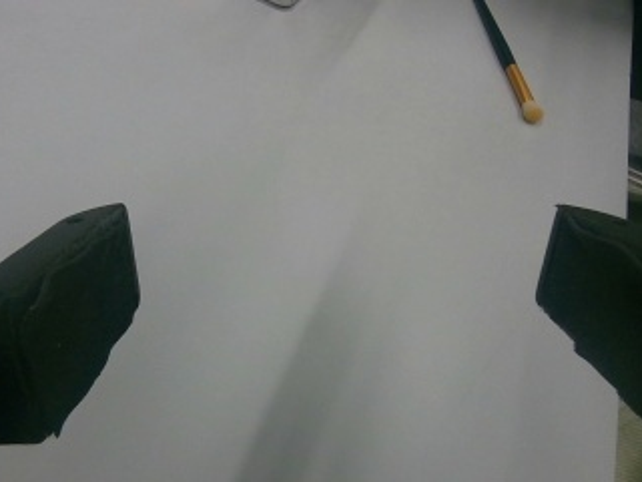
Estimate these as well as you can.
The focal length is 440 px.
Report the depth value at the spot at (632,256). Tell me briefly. Roughly 0.072 meters from the viewpoint.
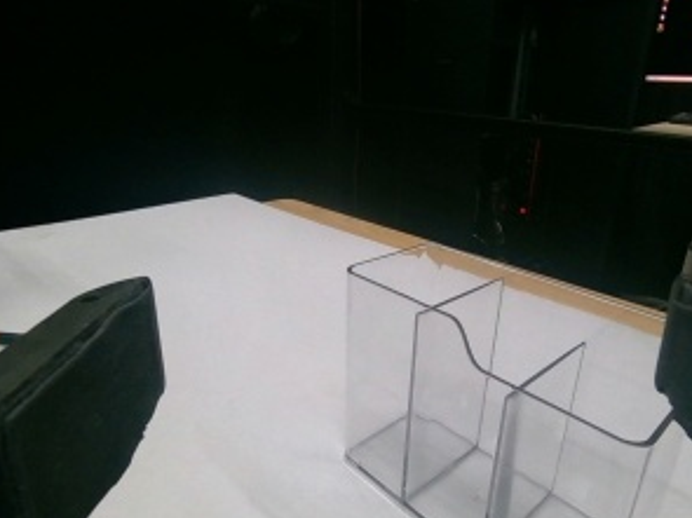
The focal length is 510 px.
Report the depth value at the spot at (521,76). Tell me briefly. Roughly 1.897 meters from the viewpoint.
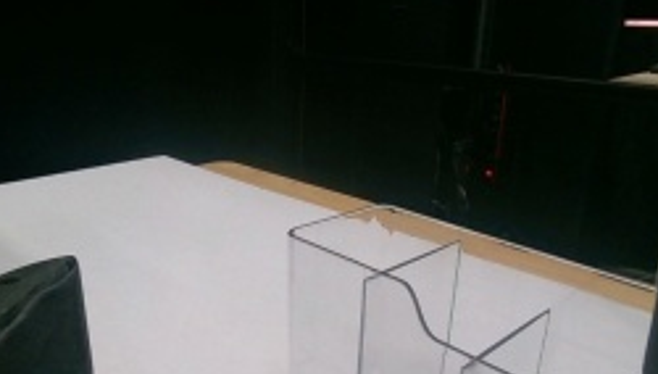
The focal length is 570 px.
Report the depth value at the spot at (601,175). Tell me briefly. Roughly 1.734 meters from the viewpoint.
